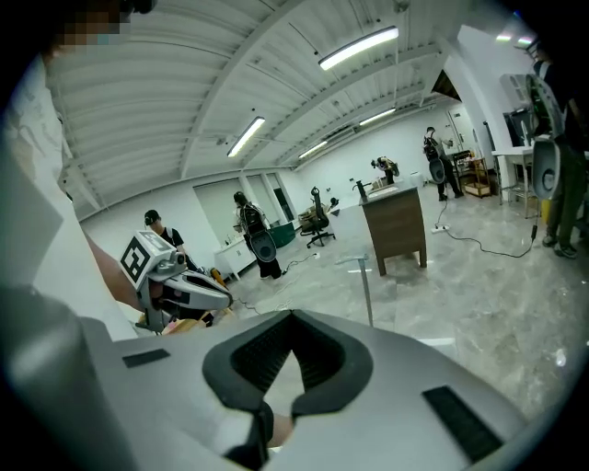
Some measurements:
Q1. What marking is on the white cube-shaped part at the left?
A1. A black-and-white square marker pattern.

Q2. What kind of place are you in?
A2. You are in a large white indoor room, like a workshop or lab, with a shiny floor.

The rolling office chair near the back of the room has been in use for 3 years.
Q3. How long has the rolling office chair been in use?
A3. 3 years

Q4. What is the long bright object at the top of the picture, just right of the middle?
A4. It is a ceiling light.

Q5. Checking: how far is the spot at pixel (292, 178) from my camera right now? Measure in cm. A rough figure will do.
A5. 571

